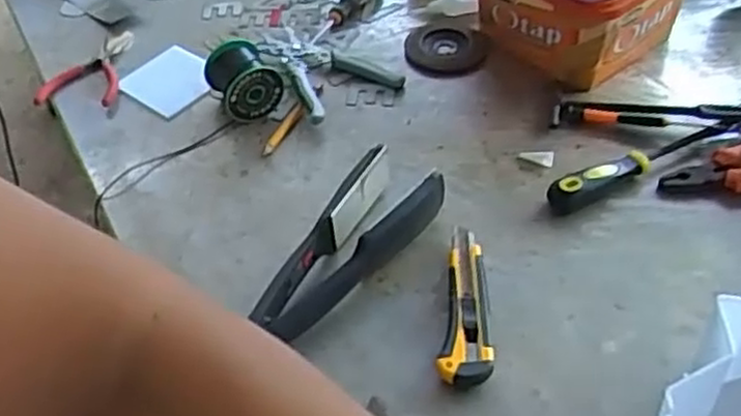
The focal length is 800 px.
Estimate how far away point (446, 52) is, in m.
0.977
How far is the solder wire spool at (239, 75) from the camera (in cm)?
93.1
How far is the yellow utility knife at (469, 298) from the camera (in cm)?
68.9
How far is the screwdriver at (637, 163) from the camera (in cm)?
79.5
